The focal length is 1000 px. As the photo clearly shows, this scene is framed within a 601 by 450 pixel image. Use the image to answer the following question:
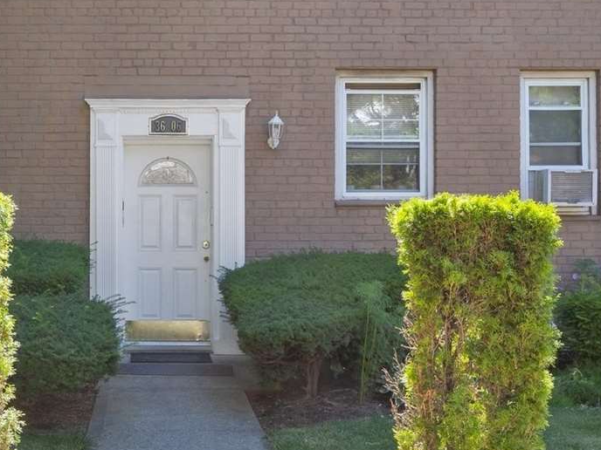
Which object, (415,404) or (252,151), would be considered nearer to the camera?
(415,404)

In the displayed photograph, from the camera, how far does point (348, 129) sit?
10.6 meters

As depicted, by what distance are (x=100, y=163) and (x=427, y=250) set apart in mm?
5901

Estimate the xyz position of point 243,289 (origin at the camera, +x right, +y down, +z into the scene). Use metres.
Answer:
(-0.53, 0.57, 9.06)

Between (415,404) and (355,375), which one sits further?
(355,375)

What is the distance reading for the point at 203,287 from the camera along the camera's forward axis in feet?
33.8

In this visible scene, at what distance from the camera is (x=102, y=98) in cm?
991

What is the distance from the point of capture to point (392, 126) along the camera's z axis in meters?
10.6

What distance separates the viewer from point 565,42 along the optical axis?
10660 mm

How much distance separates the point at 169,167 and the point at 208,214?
634mm

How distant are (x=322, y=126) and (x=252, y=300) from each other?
2407mm

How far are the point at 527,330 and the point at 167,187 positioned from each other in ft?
20.0

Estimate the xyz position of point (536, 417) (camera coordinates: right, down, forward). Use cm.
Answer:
(103, 85, 470)

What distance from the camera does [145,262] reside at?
10224mm

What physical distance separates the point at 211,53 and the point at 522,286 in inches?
240

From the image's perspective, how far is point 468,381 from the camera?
15.3 feet

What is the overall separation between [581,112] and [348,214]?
2736 millimetres

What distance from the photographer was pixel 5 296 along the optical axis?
4.50 m

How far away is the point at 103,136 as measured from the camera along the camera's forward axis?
9.94 meters

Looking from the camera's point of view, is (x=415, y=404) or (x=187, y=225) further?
(x=187, y=225)

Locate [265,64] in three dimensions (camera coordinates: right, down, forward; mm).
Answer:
(-363, -1659, 10174)
